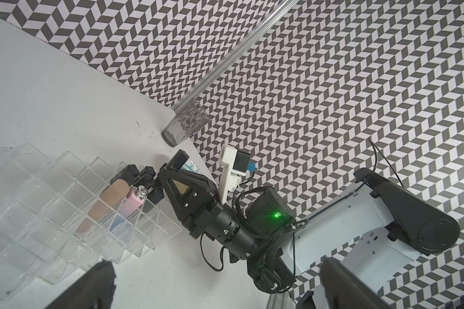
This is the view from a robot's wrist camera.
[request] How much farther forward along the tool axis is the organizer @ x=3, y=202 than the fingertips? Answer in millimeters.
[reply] Estimated 116 millimeters.
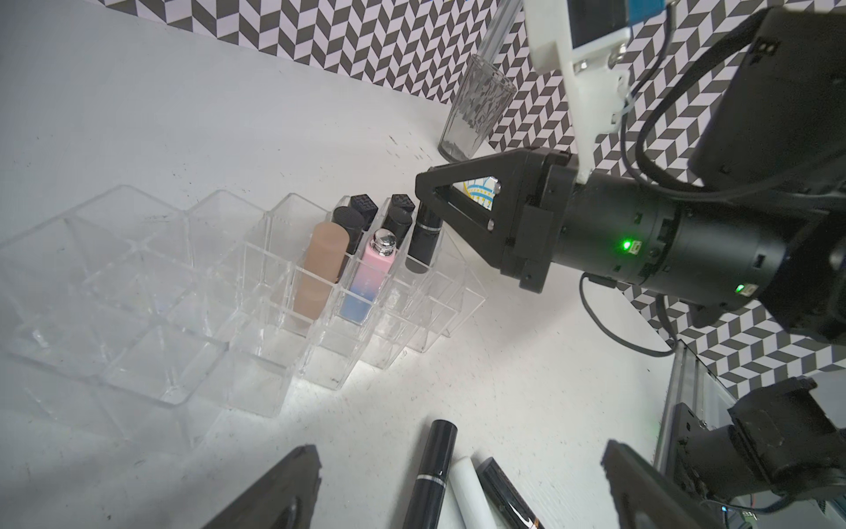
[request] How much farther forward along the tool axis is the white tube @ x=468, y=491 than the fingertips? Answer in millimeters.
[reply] Estimated 58 millimeters.
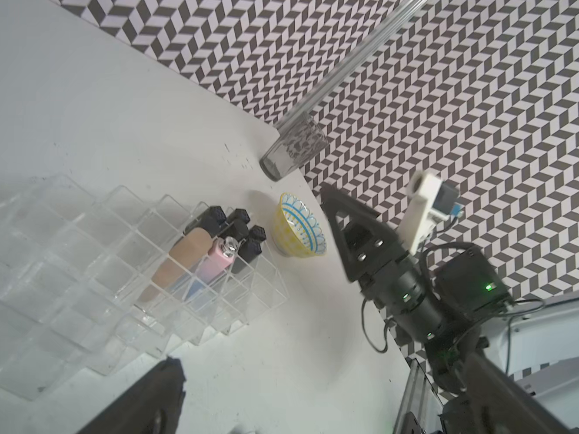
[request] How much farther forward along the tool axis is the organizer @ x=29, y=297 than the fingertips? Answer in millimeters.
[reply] Estimated 90 millimeters.
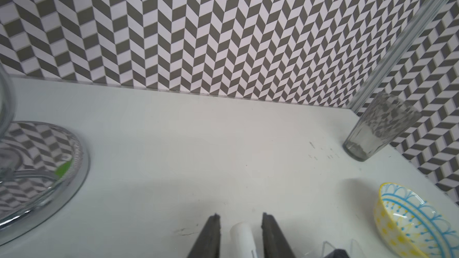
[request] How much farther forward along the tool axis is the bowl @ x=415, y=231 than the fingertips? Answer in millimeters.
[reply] Estimated 112 millimeters.
